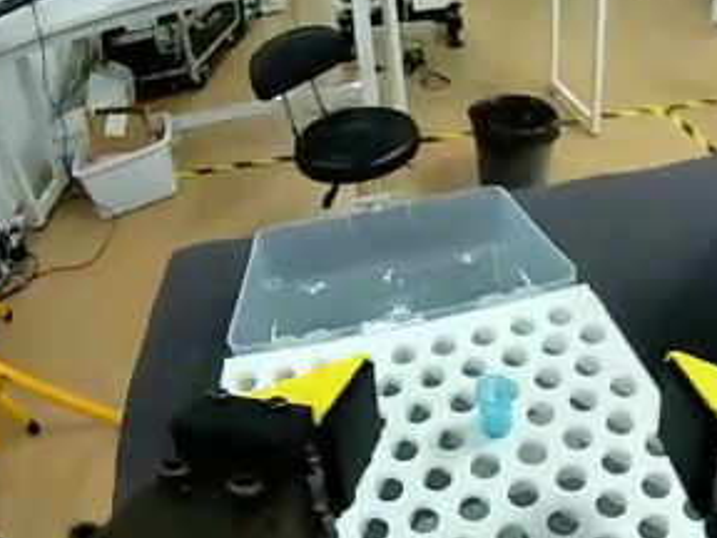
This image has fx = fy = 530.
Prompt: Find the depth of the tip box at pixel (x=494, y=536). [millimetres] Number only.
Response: 115

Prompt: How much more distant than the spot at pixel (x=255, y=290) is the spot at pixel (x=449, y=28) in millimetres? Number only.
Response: 2447

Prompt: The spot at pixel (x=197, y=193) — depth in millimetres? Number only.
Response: 1902

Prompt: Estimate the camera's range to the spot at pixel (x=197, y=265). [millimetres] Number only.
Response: 329

